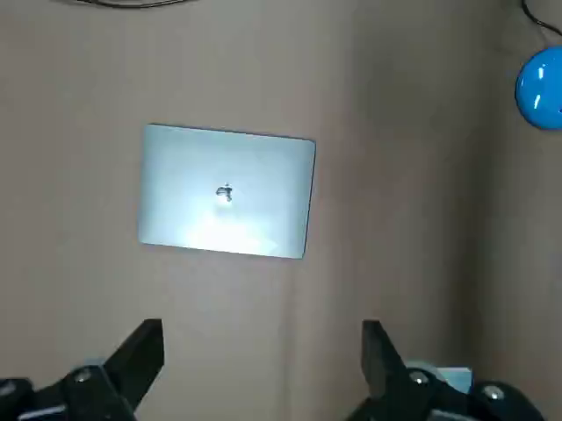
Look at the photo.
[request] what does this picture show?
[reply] a closed silver laptop lies on a beige surface, with a glossy blue rounded object at the right edge and two black gripper fingers poking in from the bottom.
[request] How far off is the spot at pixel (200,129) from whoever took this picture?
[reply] Approximately 23.8 inches.
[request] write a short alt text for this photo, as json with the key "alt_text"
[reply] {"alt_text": "a closed silver laptop on a plain beige surface, with black gripper parts at the bottom edge and a shiny blue object at the right"}
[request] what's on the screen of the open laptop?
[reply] the laptop is actually closed, so you can't see its screen.
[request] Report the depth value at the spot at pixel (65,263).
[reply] Approximately 24.8 inches.
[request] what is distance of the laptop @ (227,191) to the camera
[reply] Approximately 24.1 inches.
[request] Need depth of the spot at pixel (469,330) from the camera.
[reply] Approximately 25.1 inches.
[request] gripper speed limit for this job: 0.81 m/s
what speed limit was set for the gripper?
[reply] the gripper's speed limit is 0.81 m/s.
